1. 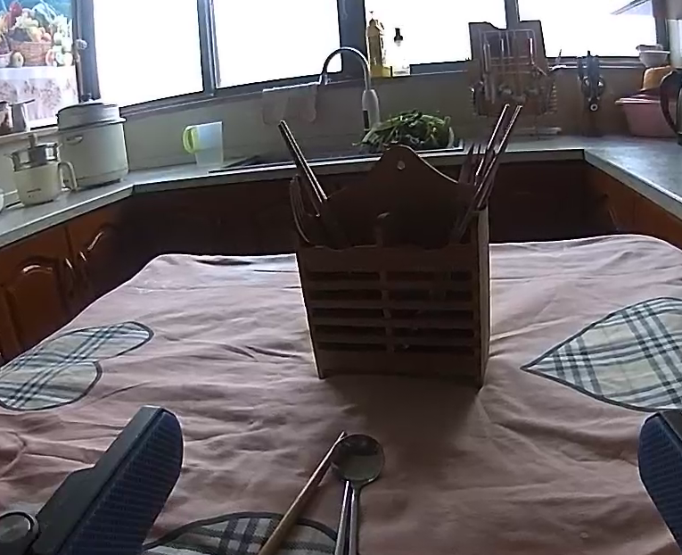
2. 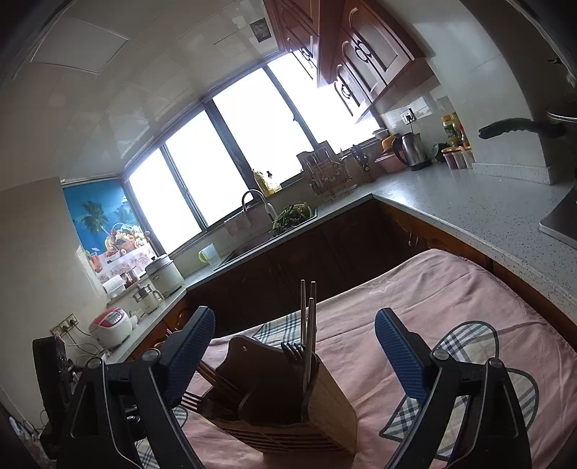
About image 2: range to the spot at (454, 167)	74 cm.
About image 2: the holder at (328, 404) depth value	17 cm.
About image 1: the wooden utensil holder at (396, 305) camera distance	43 cm.
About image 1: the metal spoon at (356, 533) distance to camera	28 cm.
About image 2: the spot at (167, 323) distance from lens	120 cm.
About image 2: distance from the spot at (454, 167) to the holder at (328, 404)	101 cm.
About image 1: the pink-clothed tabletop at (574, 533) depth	25 cm.
